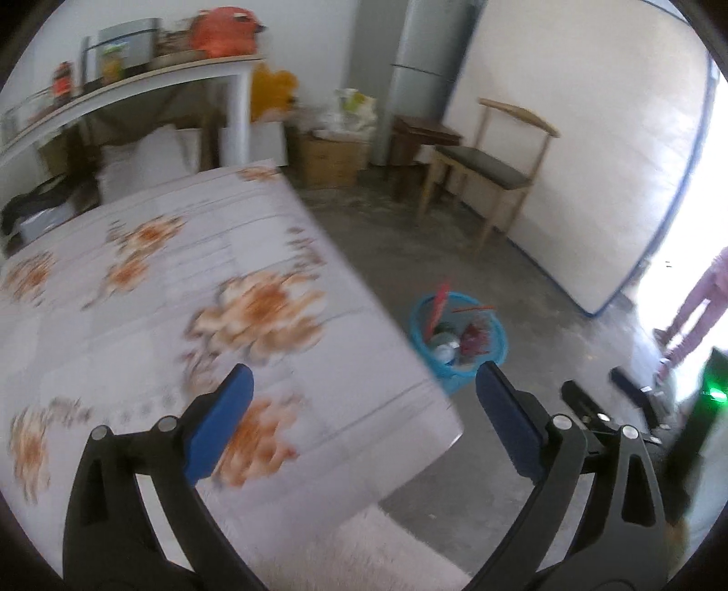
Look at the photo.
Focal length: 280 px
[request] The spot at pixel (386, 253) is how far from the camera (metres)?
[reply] 1.172
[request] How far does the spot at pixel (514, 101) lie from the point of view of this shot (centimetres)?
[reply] 111.4
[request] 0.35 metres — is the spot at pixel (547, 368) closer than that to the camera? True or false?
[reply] false
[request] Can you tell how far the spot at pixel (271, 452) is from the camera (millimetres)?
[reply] 174
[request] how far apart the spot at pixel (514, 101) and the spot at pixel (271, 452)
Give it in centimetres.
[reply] 173.2
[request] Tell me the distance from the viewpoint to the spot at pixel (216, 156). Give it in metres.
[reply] 1.301
